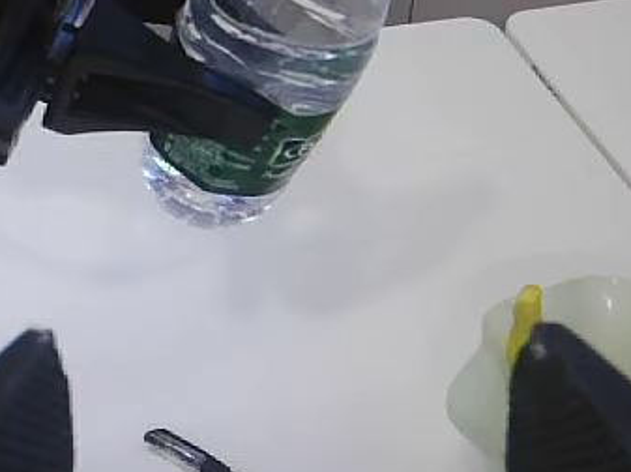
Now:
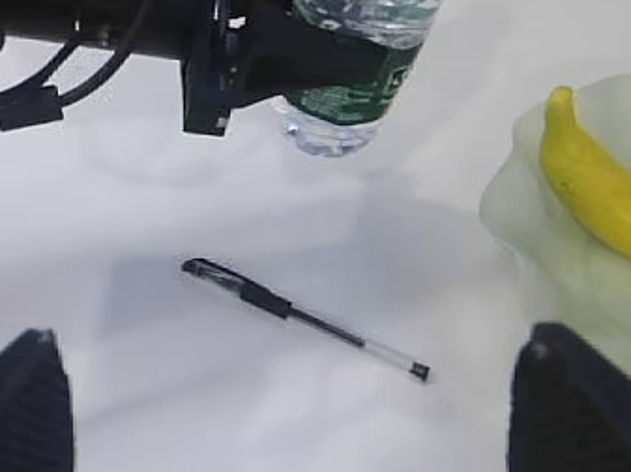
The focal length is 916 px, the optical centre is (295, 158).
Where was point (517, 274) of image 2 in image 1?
[481, 470]
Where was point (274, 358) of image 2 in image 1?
out of view
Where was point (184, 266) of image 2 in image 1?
[146, 437]
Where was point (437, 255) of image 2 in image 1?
[402, 444]
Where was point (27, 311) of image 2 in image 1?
out of view
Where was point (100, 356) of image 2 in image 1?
out of view
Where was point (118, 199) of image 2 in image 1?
[88, 361]
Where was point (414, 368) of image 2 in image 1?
out of view
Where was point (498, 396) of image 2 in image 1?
out of view
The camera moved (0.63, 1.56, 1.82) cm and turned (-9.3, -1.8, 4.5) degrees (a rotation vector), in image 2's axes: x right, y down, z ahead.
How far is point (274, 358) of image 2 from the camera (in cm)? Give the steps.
Same point in image 1: out of view, so can't triangulate
Depth ≈ 50.5 cm
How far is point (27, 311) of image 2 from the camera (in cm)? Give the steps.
Same point in image 1: out of view, so can't triangulate
Depth ≈ 52.9 cm
